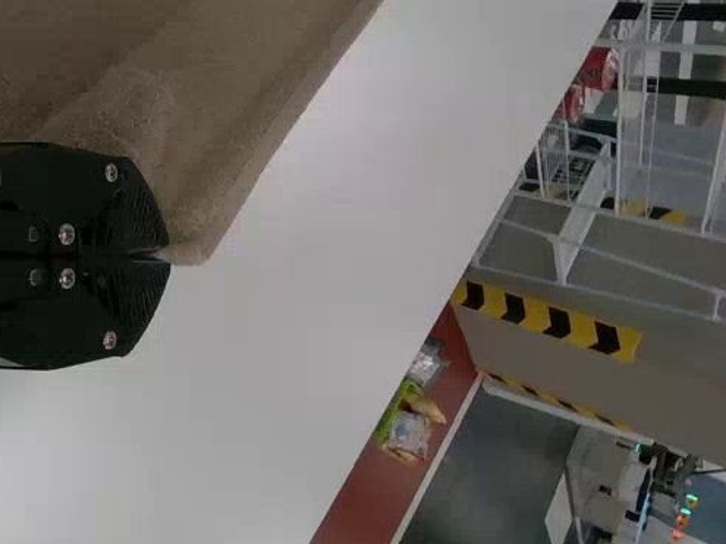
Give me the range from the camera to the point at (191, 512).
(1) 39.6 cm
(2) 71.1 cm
(1) 39.6 cm
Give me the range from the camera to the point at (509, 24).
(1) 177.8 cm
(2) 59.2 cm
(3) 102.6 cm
(2) 59.2 cm
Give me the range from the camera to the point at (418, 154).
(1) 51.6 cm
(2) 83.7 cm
(1) 51.6 cm
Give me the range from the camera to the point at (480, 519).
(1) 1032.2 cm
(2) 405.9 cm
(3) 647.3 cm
(2) 405.9 cm
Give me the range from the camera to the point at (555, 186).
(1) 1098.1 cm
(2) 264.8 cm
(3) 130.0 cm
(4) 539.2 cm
(2) 264.8 cm
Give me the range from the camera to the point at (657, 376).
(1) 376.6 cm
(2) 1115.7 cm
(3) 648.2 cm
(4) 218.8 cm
(4) 218.8 cm
